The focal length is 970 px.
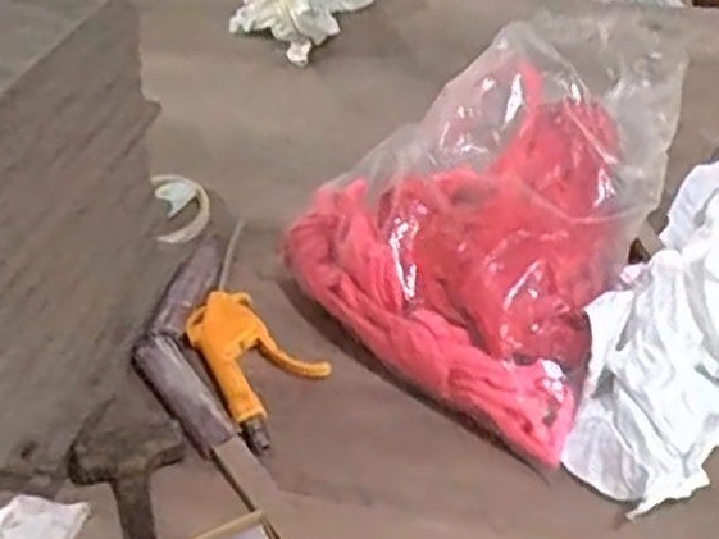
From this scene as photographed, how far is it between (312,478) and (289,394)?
0.271ft

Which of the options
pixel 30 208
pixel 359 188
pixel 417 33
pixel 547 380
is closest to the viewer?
pixel 30 208

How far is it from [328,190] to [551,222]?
0.18 m

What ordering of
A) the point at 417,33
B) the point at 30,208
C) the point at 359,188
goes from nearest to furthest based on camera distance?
the point at 30,208 → the point at 359,188 → the point at 417,33

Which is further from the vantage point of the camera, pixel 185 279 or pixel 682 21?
pixel 682 21

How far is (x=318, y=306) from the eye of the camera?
2.532ft

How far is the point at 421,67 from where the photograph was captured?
1.00 metres

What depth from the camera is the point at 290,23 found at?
1.00 metres

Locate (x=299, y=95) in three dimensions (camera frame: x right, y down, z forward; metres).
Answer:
(-0.061, -0.177, 0.990)

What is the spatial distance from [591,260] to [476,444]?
0.532 ft

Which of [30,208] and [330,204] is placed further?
[330,204]

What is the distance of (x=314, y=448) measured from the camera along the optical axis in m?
0.71

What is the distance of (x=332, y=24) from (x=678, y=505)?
2.046ft

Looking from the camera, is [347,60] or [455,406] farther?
[347,60]

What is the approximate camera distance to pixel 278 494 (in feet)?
2.21

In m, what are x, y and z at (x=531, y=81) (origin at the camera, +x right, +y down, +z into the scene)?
(0.144, -0.158, 0.807)

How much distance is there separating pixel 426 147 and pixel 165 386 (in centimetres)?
27.2

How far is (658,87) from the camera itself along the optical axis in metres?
0.76

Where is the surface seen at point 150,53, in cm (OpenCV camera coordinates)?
(-20.1, -20.8, 94.0)

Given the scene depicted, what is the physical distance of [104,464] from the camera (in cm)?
66.8

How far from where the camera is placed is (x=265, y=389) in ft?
2.44

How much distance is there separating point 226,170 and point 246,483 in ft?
1.16

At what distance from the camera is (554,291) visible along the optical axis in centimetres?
69.3
